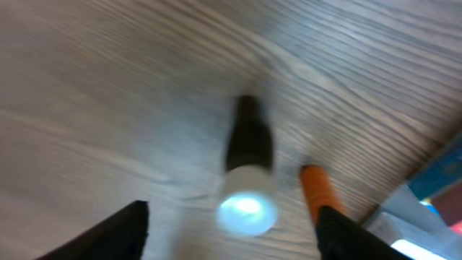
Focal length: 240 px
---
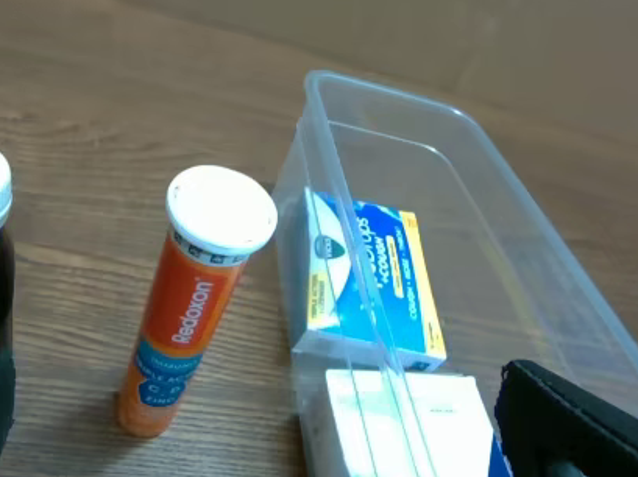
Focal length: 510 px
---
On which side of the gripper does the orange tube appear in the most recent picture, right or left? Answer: Left
